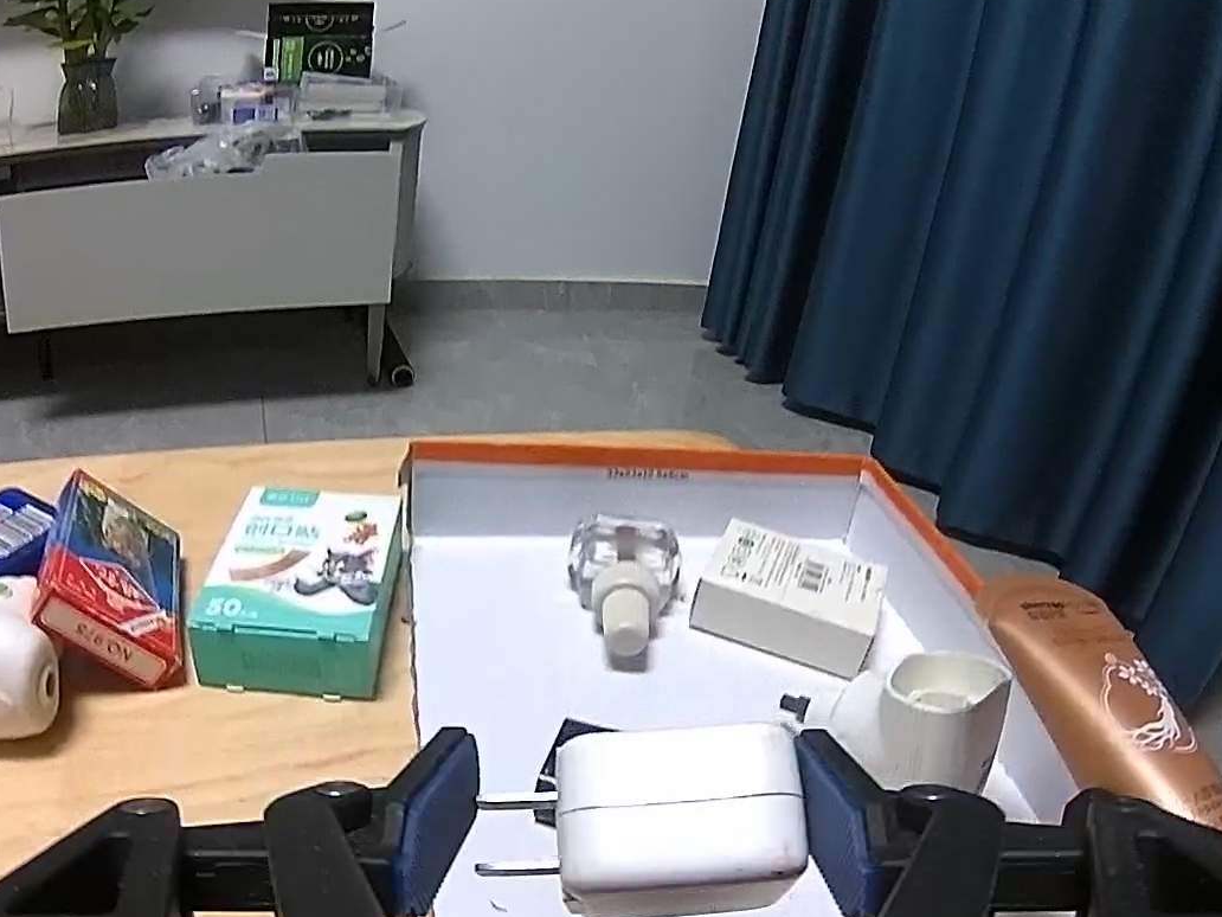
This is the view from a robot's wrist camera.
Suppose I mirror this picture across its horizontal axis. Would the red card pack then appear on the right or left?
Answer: left
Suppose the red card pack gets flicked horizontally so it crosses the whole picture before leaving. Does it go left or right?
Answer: right
